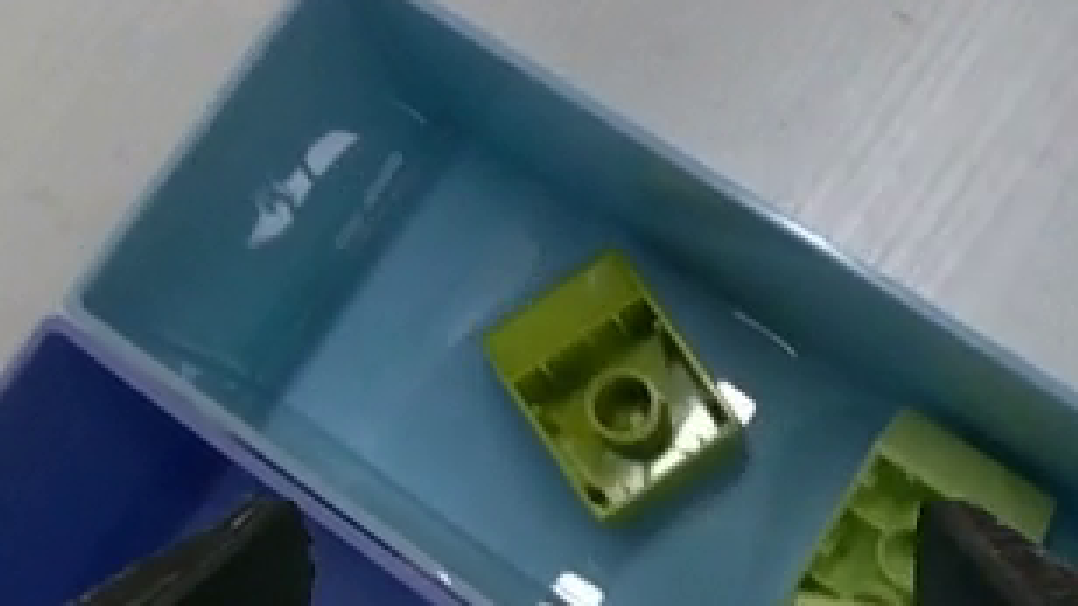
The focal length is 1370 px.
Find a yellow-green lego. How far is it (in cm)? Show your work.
Position in the image: (593, 359)
Edges: (540, 439), (683, 343)
Size in the image = √((683 − 540)² + (439 − 343)²) = 172 px
True size ≈ 3.2 cm
Depth = focal length × true size / size in the image = 1370 × 3.2 / 172 = 25.5 cm
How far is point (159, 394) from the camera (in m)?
0.21
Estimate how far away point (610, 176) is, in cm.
24.0
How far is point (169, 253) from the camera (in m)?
0.23
